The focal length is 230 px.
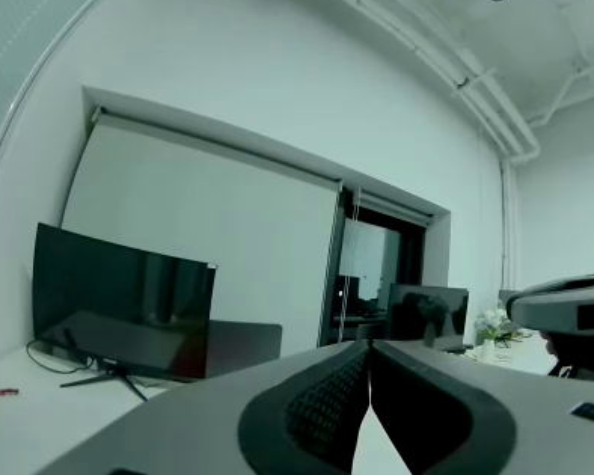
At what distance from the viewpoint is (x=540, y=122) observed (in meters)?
1.40

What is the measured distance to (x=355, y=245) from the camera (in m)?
1.46

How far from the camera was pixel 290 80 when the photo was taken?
43.31 inches

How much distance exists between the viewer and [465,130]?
167.2cm

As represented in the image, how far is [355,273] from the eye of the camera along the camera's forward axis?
1.45 meters

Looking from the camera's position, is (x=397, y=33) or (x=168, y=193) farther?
(x=397, y=33)

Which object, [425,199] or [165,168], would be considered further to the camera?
[425,199]

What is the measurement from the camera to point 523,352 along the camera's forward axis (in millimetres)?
1043

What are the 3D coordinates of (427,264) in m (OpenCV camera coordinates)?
(0.996, 0.222, 1.561)

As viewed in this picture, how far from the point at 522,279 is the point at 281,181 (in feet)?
8.90

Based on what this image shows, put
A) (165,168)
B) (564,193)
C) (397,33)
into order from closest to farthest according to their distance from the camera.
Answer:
1. (165,168)
2. (397,33)
3. (564,193)

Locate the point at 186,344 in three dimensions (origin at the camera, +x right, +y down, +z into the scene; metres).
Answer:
(-0.359, 0.328, 0.688)

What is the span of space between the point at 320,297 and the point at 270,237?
1.358 feet

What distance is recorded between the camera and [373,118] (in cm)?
126.1

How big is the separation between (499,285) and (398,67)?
2288mm

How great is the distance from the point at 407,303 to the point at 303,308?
1.739 feet

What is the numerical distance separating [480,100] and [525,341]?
2.26 meters

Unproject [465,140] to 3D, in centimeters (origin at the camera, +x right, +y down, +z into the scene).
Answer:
(153.3, -93.8, 164.8)

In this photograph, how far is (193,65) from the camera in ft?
3.09

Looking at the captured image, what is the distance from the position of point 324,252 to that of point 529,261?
95.08 inches

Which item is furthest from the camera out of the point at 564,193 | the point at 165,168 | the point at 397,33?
the point at 564,193

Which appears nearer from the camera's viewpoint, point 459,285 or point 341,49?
point 341,49

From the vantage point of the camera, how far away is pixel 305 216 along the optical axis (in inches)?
48.29
